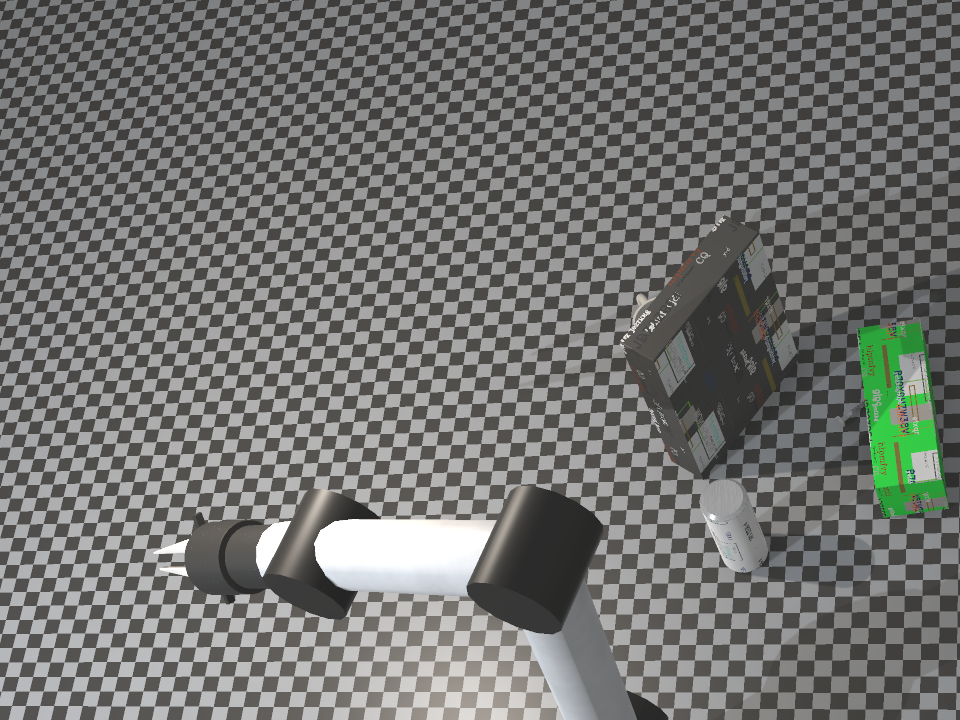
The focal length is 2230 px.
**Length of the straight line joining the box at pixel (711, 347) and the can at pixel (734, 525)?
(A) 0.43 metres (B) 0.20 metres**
B

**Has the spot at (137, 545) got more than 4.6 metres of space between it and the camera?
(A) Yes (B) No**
B

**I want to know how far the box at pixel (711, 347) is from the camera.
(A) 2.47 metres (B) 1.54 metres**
A

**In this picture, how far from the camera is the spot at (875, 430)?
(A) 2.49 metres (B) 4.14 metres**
A

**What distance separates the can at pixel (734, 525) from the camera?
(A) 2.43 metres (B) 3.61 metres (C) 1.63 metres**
A

